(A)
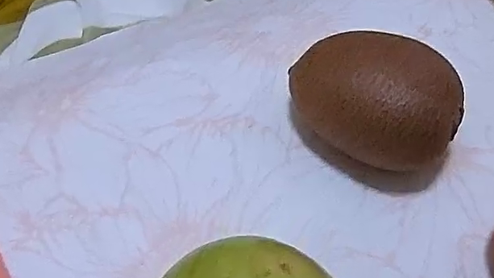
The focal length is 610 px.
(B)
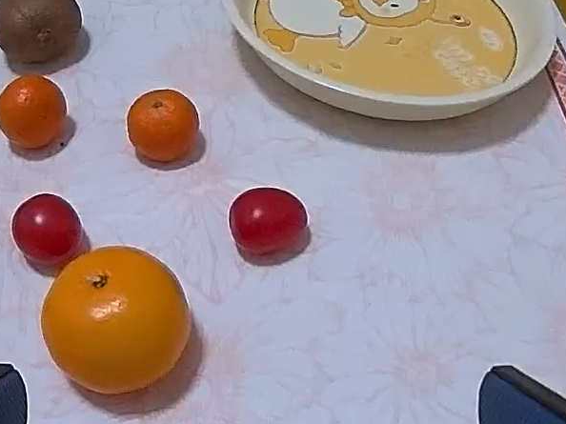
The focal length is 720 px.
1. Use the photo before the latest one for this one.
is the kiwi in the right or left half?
Right
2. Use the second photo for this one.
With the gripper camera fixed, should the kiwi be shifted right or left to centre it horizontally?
Right
